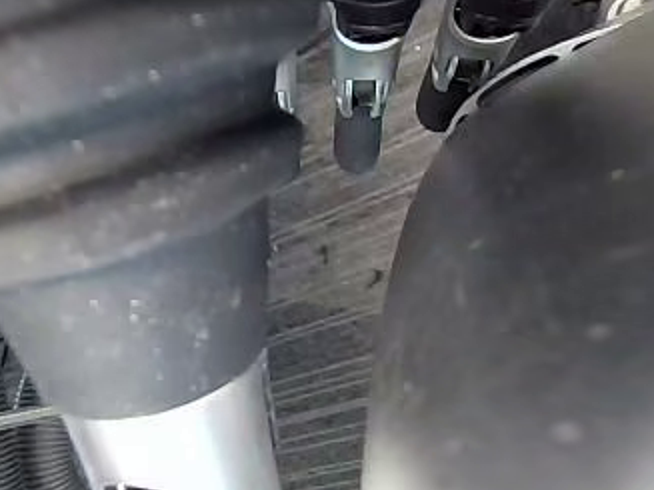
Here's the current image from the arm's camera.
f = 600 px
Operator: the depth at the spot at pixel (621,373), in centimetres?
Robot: I'd estimate 7.6 cm.
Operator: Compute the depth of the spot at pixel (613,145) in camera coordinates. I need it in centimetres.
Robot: Roughly 7.5 cm.
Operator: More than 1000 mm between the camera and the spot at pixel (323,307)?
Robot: No.
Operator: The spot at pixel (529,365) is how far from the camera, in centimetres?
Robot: Approximately 7.8 cm.
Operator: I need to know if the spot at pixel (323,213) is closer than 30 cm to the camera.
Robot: No.
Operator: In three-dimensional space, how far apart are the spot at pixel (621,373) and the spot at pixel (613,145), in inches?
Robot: The distance is about 1.1 in.
